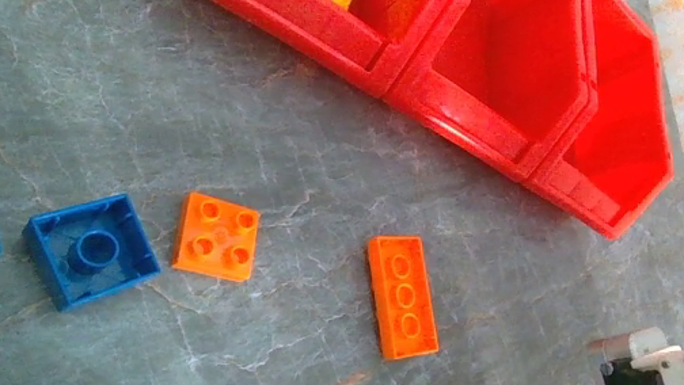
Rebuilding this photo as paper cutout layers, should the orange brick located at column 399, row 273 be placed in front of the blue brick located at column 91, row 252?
no
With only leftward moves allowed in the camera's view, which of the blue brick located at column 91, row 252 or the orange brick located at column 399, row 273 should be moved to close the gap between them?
the orange brick
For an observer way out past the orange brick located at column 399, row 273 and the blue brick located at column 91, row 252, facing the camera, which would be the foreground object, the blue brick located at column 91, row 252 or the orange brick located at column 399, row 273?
the orange brick
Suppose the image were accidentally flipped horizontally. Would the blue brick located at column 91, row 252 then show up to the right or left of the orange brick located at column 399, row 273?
right
